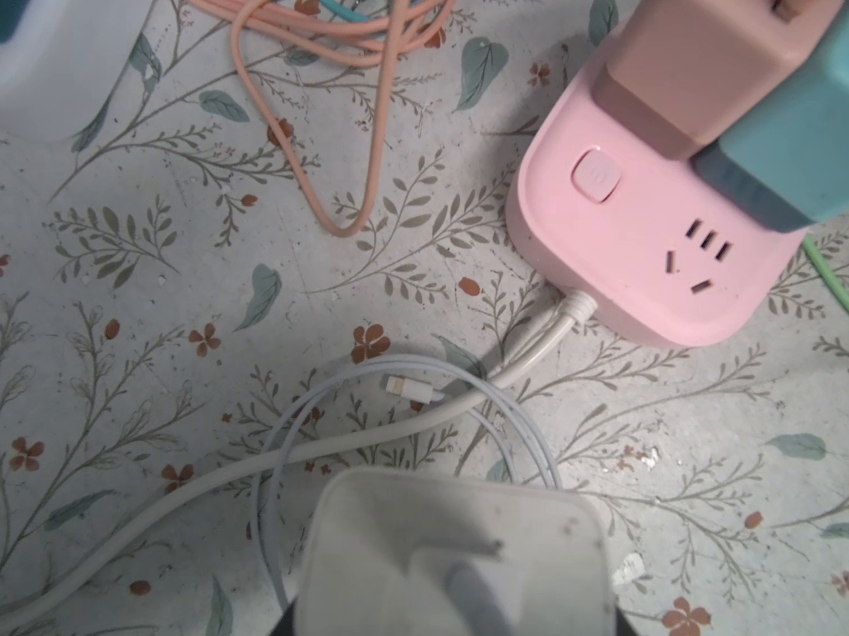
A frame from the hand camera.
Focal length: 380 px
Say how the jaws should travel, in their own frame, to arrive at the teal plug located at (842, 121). right: 9.9 centimetres, up: 9.0 centimetres, forward: 4.3 centimetres
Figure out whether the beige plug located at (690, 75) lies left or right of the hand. right
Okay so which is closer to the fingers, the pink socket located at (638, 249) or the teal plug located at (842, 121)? the pink socket
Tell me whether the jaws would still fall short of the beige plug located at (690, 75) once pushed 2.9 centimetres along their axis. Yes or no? yes
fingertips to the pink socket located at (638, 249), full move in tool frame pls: right: 6.8 centimetres, up: 5.3 centimetres, forward: 6.8 centimetres
